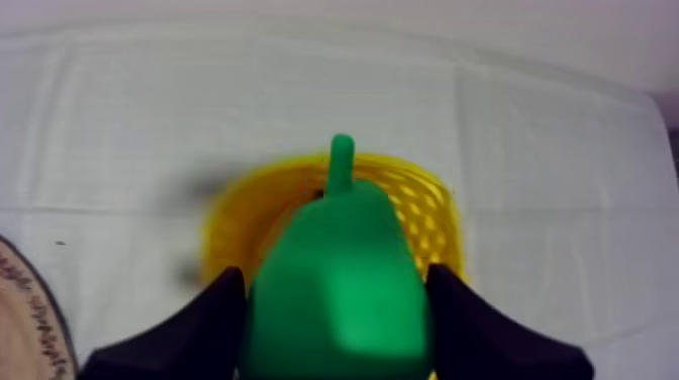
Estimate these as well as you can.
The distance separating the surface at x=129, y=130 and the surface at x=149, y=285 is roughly 14.7 centimetres.
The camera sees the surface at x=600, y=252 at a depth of 43.2 centimetres.
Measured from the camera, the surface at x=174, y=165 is 33.5 centimetres away.
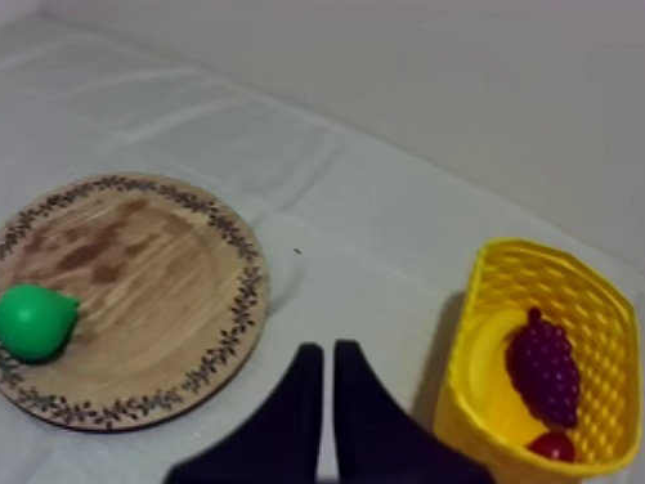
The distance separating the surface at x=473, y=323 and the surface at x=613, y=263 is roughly 28.8 centimetres.
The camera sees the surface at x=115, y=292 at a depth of 44.6 centimetres.
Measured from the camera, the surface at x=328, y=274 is 50.8 centimetres away.
